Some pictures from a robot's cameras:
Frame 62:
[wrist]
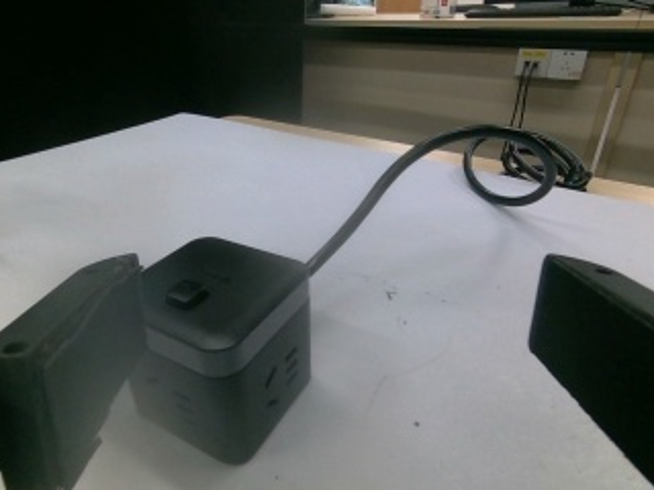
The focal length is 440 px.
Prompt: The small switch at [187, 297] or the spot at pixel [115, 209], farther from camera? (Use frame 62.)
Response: spot at pixel [115, 209]

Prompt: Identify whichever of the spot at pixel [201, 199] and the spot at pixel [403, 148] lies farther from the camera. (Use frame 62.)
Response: spot at pixel [403, 148]

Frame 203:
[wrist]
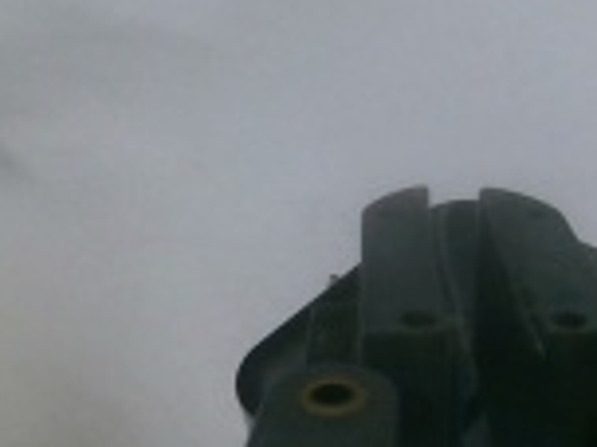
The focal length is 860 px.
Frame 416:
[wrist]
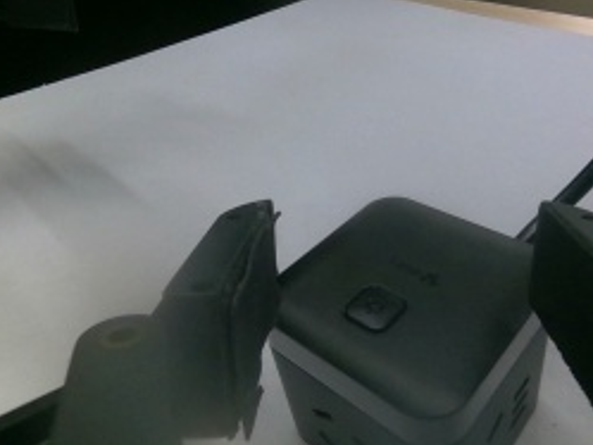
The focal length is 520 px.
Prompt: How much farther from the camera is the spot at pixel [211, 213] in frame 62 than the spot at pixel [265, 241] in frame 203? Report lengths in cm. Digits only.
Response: 10.2

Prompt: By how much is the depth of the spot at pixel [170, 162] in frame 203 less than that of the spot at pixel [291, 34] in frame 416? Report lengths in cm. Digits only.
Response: 19.6

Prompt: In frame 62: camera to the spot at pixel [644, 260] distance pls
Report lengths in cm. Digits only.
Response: 28.4

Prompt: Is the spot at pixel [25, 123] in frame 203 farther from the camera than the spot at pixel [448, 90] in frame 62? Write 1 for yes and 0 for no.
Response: 0

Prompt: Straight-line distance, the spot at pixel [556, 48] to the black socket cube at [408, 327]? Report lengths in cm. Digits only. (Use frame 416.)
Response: 33.7

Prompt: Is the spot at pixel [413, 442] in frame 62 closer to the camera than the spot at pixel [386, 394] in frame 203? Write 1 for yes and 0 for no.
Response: 0

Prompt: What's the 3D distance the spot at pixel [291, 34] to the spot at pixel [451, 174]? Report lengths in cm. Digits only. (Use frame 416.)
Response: 28.0

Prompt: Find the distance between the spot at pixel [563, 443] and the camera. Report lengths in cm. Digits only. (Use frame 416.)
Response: 14.3

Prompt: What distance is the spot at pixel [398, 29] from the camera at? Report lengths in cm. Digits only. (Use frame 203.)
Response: 33.4

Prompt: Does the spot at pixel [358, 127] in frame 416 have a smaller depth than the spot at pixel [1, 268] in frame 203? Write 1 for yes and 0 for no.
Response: 0

